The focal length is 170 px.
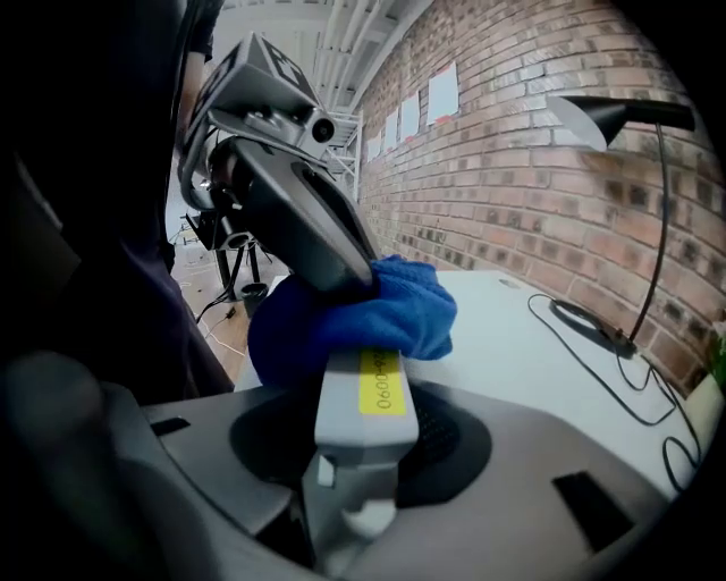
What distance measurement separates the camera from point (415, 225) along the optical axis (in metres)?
0.85

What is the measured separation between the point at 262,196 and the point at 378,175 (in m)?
1.42

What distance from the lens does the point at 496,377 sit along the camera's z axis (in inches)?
4.66

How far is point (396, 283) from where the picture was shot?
9.4cm

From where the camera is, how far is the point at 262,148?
0.278ft

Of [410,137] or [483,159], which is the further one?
[410,137]

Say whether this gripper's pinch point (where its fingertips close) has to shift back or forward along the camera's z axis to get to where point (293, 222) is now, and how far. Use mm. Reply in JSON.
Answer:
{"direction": "back", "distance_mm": 26}

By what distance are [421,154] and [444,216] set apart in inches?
14.83

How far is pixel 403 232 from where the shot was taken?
0.97 m

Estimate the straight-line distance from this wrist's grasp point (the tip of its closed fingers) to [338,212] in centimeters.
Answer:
11.5

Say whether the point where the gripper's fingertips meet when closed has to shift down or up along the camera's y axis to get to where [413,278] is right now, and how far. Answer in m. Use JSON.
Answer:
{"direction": "up", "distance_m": 0.058}

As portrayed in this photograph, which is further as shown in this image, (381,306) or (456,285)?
(456,285)

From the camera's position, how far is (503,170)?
14.63 inches

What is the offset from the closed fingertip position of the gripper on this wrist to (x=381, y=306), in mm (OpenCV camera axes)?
(18, -42, -15)

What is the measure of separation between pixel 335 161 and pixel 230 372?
7.105ft

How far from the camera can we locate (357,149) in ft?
4.86

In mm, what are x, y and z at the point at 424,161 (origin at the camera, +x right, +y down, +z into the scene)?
(312, -615, 700)

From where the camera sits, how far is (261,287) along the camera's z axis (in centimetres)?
140.3

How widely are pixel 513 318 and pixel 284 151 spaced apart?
1.111 feet

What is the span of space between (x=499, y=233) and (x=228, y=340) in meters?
1.63

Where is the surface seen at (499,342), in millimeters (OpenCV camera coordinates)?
(160, 63, 161)

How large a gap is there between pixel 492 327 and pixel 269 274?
2488 millimetres

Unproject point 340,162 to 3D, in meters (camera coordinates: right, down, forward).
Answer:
(-0.210, -1.306, 1.562)

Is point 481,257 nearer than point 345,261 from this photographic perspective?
No

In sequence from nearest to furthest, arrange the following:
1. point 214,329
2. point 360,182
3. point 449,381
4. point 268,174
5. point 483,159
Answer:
point 268,174
point 449,381
point 483,159
point 214,329
point 360,182

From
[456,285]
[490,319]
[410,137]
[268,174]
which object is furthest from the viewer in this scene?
[410,137]

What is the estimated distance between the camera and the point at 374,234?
1.39m
